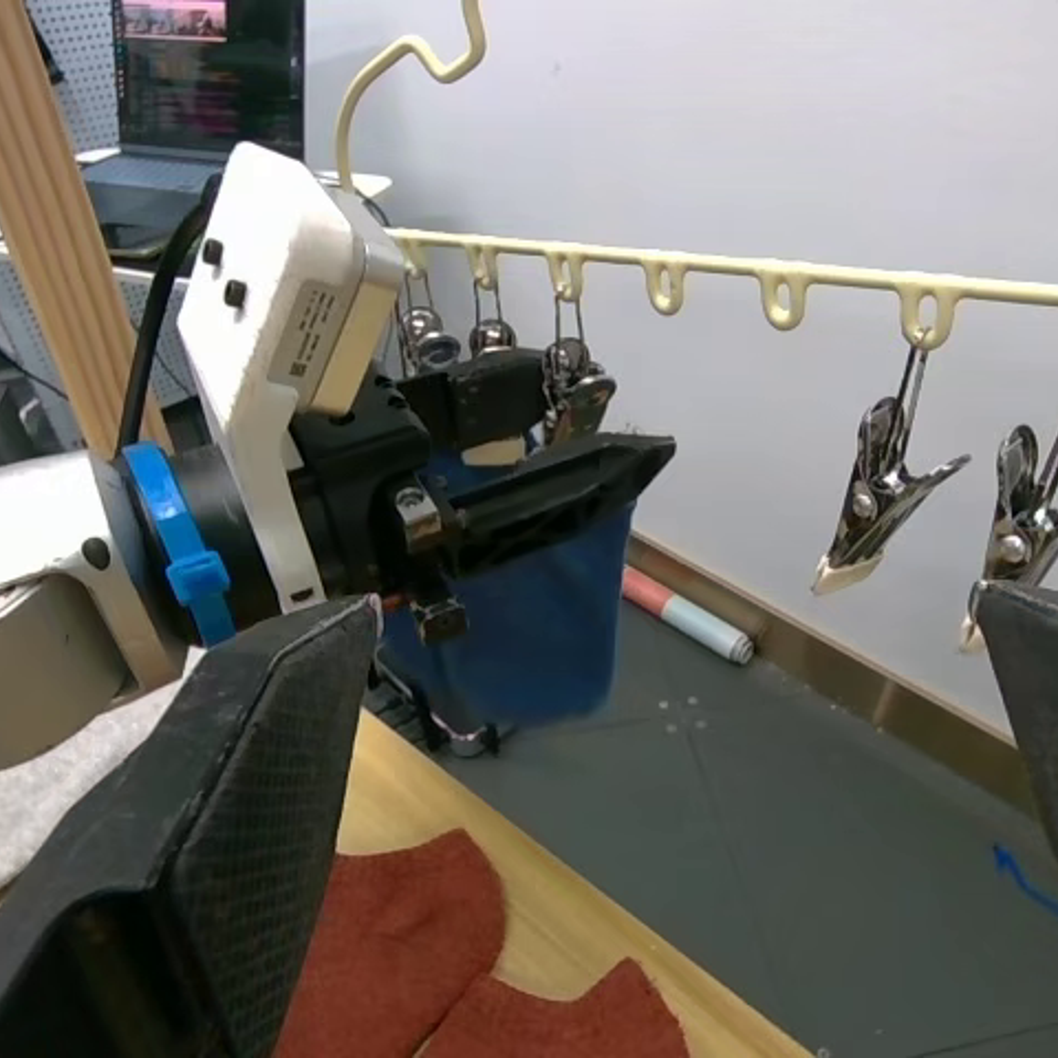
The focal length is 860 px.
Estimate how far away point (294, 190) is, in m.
0.152
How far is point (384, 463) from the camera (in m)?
0.197
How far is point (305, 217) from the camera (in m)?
0.148
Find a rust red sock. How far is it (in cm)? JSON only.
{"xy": [622, 1019], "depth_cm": 30.0}
